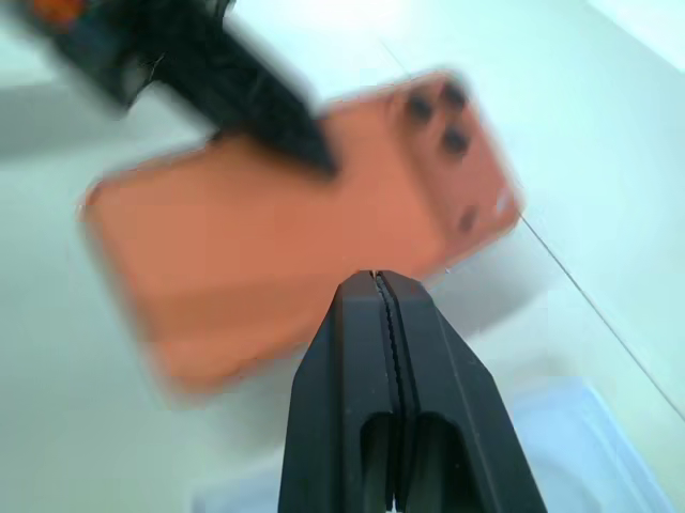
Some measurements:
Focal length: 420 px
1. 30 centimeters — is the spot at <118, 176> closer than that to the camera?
Yes
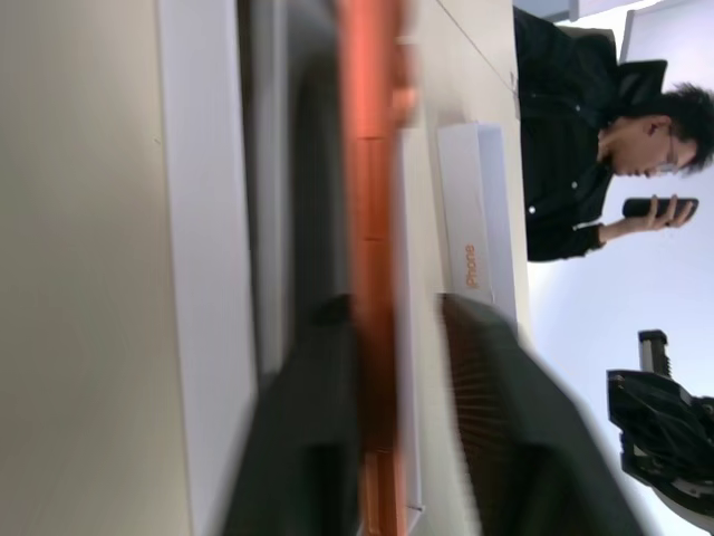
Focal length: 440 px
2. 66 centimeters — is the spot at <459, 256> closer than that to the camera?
Yes
